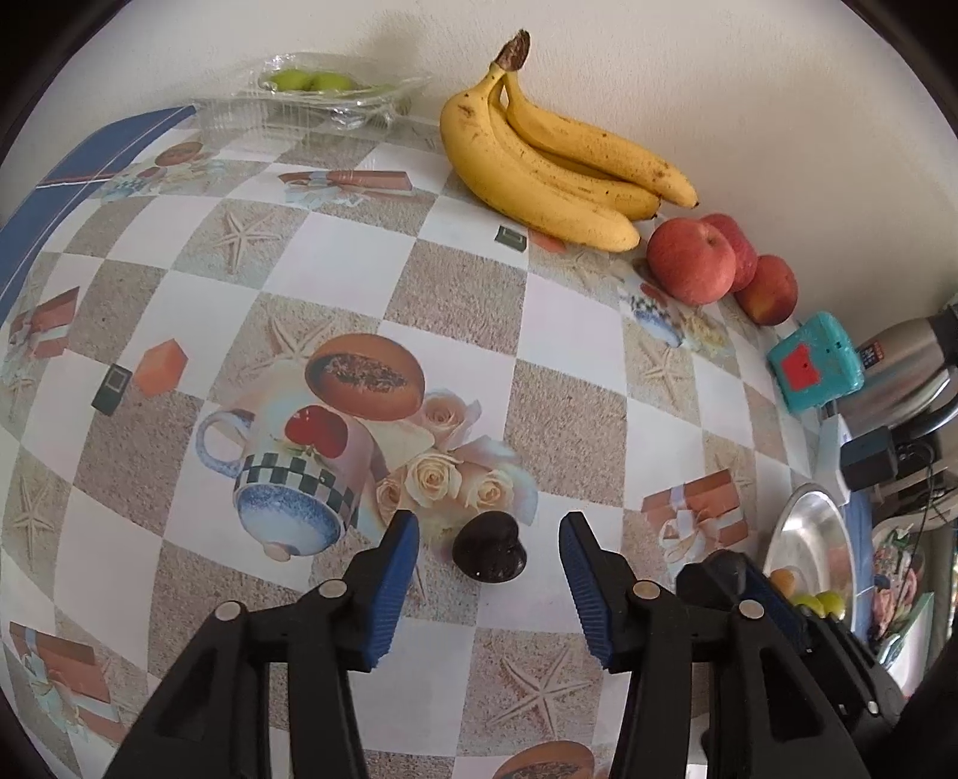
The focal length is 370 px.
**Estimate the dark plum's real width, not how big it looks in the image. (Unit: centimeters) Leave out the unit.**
2.5

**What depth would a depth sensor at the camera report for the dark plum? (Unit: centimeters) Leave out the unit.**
12.4

